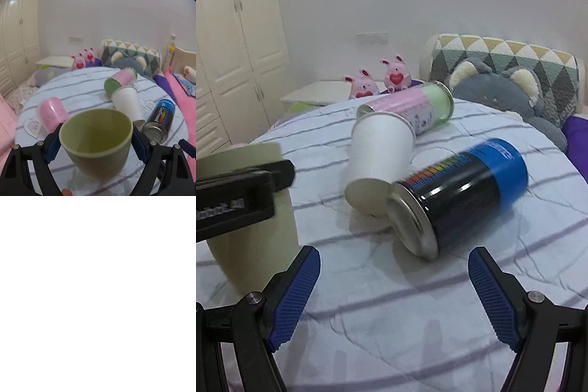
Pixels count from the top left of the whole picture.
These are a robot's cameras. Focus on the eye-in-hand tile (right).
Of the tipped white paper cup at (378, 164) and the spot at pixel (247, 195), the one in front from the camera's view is the spot at pixel (247, 195).
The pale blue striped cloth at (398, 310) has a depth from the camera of 14.7 centimetres.
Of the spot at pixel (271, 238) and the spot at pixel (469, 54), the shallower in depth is the spot at pixel (271, 238).
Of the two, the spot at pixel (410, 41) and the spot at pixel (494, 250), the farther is the spot at pixel (410, 41).
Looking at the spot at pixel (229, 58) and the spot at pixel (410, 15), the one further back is the spot at pixel (229, 58).
